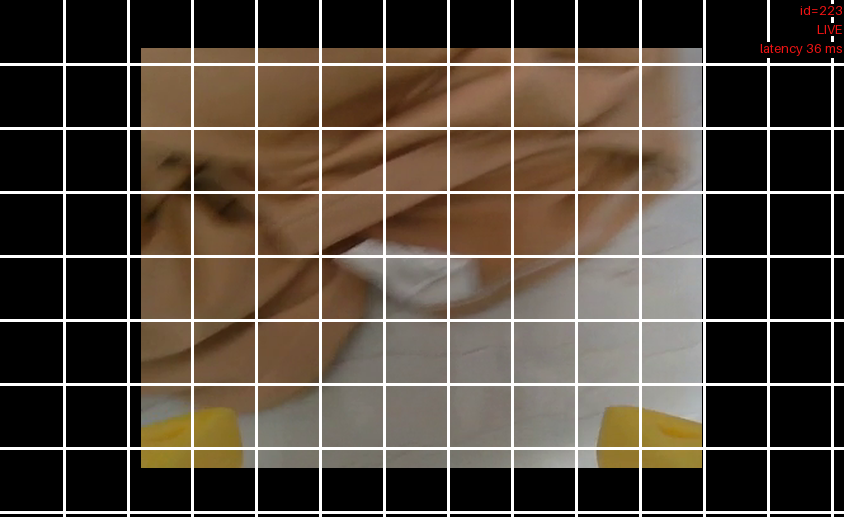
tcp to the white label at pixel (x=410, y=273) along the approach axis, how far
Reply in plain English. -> Approx. 57 mm.
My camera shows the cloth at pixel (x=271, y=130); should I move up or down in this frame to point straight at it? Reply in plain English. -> The answer is up.
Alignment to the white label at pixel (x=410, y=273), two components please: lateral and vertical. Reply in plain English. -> Roughly 2 mm left and 3 mm up.
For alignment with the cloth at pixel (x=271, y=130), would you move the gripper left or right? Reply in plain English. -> Left for the cloth at pixel (x=271, y=130).
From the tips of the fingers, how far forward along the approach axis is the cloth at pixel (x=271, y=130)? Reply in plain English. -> 51 mm along the approach axis.
